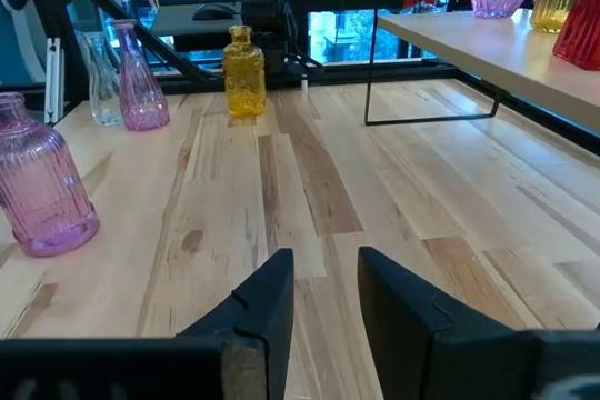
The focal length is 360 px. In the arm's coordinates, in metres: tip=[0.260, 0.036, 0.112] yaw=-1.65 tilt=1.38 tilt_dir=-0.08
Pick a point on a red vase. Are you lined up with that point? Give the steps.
Red vase: pixel (598, 43)
Where the gripper would land if lowered straight down: below the picture
Error right in the picture ≈ 0.177 m
Error up in the picture ≈ 0.149 m
Picture right, in the arm's axes = (cos(yaw), sin(yaw)) = (cos(-1.65), sin(-1.65)) = (-0.079, -0.997)
Picture up, in the arm's axes = (-sin(yaw), cos(yaw)) = (0.997, -0.079)
Move = error right · picture right + error up · picture up = 0.177 · (-0.079, -0.997) + 0.149 · (0.997, -0.079) = (0.135, -0.188) m
New position = tip + move = (0.260, 0.036) + (0.135, -0.188) = (0.395, -0.152) m
Distance to move = √(0.135² + (-0.188)²) = 0.231 m
Lined up (within 0.02 m)? 0.231 ≥ 0.02, so no
